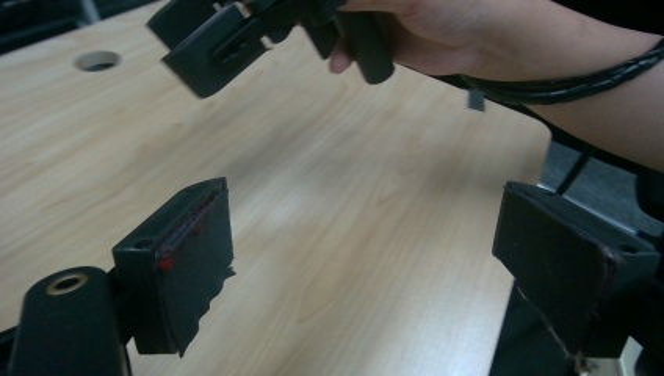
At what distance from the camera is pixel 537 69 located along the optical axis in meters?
0.22

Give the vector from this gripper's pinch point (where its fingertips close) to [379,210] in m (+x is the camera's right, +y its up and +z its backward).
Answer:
(0.034, -0.013, -0.197)

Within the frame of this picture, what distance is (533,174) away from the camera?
1.187ft

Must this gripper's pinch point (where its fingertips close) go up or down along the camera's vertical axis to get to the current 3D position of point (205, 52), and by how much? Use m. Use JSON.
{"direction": "up", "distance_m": 0.065}

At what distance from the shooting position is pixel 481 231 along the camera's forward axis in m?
0.31

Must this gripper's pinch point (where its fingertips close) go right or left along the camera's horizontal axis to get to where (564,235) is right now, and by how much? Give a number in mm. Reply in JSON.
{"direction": "right", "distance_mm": 40}

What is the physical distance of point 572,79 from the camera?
8.70 inches

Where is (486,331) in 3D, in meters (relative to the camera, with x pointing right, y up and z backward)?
(0.113, -0.105, -0.247)

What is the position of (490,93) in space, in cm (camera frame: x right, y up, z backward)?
(11.5, 6.9, -24.6)

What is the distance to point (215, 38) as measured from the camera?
143mm

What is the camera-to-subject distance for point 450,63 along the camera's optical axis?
22.3cm

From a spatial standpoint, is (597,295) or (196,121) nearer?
(597,295)

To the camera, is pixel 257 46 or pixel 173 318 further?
pixel 257 46

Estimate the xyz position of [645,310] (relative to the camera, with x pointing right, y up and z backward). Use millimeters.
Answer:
(58, -23, -63)

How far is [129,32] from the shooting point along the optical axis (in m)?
0.47

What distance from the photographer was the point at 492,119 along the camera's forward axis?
416 mm

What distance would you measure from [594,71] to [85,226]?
384mm

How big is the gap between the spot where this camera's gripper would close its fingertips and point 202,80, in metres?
0.09

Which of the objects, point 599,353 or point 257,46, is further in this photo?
point 257,46

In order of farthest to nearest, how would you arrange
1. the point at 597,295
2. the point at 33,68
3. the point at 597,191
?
1. the point at 597,191
2. the point at 33,68
3. the point at 597,295

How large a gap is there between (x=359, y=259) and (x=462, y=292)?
84mm

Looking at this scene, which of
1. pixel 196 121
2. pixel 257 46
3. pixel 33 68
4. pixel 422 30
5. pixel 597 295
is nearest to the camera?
pixel 597 295

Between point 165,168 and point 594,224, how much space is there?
1.066ft

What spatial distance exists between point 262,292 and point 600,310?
0.22 meters

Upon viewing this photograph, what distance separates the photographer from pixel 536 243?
8.2 centimetres

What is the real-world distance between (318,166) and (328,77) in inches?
6.37

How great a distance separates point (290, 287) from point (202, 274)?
18.4cm
